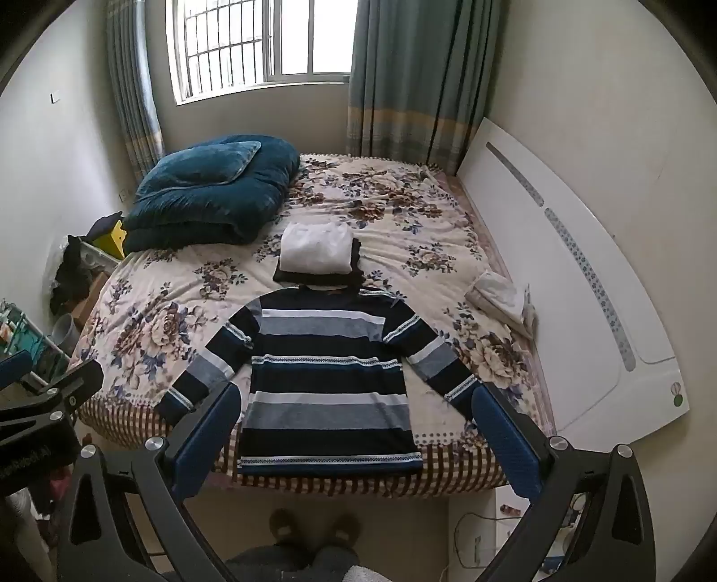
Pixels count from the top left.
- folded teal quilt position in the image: (211, 193)
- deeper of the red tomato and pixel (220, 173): red tomato not found
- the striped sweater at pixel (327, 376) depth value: 75.4 centimeters
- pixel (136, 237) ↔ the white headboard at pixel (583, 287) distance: 190.4 centimeters
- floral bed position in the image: (417, 220)
